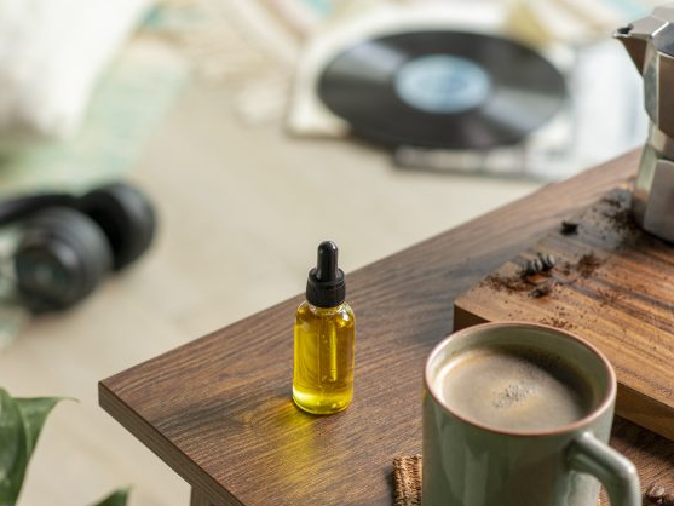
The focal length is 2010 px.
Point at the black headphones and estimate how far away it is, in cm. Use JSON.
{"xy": [61, 242], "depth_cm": 181.6}
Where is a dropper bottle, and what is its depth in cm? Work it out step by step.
Location: (323, 339)
Endpoints: (321, 413), (327, 241)
Size in pixels = √((327 - 321)² + (413 - 241)²) = 172 px
Actual size ≈ 9.3 cm
Distance = focal length × actual size / size in pixels = 2010 × 9.3 / 172 = 108.7 cm
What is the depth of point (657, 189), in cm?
117.0
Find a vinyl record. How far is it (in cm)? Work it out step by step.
Location: (443, 88)
Endpoints: (317, 86), (566, 93)
Size in pixels = √((566 - 317)² + (93 - 86)²) = 249 px
Actual size ≈ 26.9 cm
Distance = focal length × actual size / size in pixels = 2010 × 26.9 / 249 = 217.1 cm
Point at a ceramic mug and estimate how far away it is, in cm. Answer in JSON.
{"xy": [522, 464], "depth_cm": 97.4}
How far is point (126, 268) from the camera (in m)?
1.932
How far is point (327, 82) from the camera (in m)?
2.189
